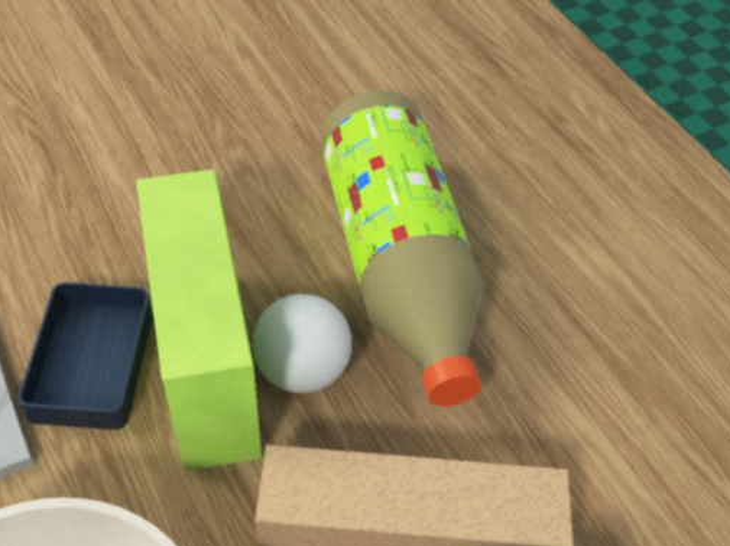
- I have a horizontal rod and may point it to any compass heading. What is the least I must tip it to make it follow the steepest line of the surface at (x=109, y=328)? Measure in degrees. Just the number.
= 0
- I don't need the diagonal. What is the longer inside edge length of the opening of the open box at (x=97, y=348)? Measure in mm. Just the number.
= 85
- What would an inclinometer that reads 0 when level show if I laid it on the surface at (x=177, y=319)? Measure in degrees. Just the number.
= 0
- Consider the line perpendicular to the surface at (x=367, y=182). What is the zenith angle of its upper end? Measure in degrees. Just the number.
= 35
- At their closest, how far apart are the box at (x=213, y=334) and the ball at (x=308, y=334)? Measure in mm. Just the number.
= 6
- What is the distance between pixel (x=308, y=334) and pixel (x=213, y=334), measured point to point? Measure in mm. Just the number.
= 69
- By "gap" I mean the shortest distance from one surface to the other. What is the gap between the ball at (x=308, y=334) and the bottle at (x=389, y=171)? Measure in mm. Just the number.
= 15
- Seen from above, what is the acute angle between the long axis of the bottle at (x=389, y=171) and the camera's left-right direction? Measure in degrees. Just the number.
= 78
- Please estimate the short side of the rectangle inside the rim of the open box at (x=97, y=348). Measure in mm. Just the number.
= 56
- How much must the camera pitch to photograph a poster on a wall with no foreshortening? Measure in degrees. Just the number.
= 50
